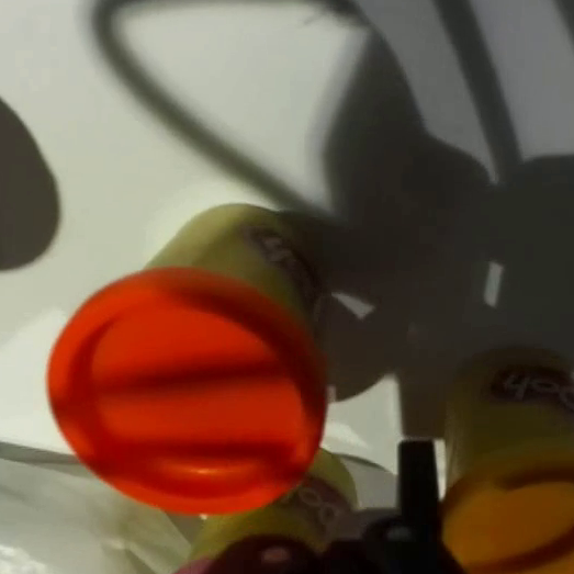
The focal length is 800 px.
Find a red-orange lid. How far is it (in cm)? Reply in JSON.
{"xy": [187, 387], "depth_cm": 15.0}
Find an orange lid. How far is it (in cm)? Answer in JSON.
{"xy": [555, 550], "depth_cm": 16.3}
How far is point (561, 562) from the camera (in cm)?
16.4
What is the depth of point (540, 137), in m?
0.18
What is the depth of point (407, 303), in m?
0.20
